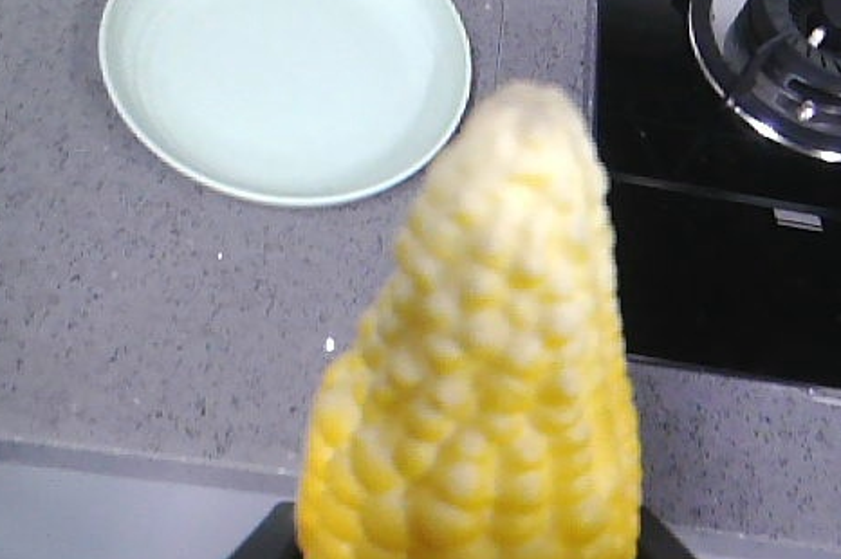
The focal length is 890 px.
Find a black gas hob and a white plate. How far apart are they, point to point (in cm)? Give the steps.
Black gas hob: pixel (820, 114), depth ≈ 54.7 cm
White plate: pixel (291, 73), depth ≈ 50.3 cm
Difference in the image plane ≈ 31.4 cm
Depth difference = 54.7 − 50.3 = 4.4 cm
Distance = √(difference in the image plane² + depth difference²) = √(31.4² + 4.4²) = 31.7 cm
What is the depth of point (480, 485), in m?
0.09
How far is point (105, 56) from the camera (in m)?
0.46
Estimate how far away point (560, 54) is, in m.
0.55
